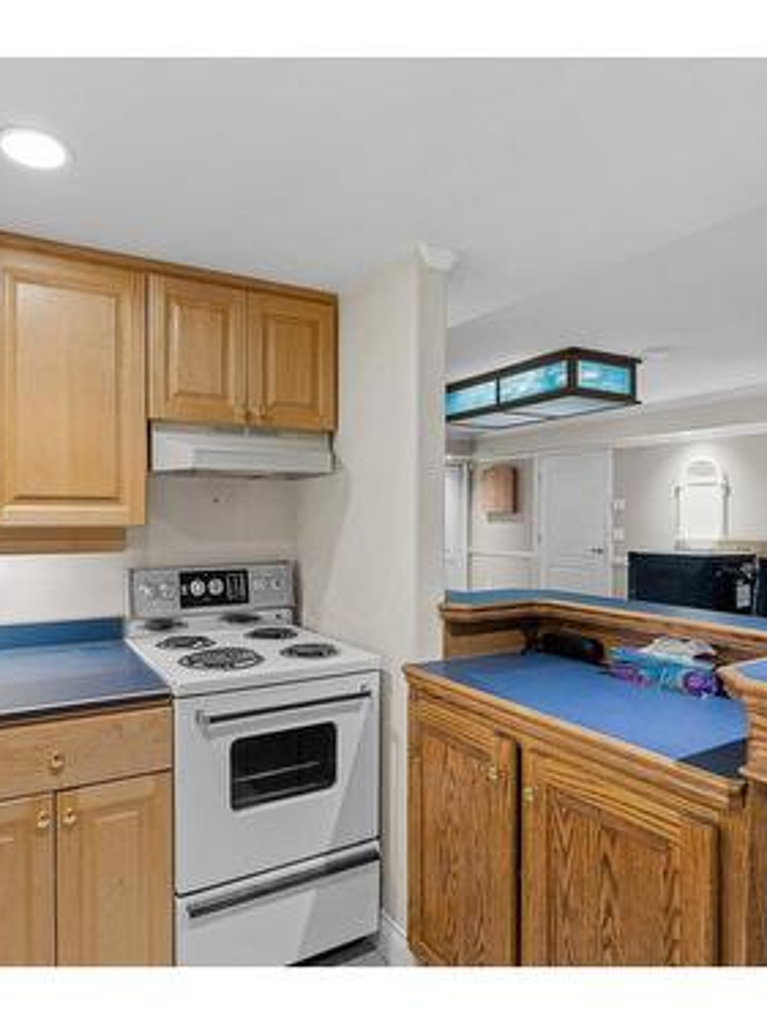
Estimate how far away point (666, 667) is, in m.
1.564
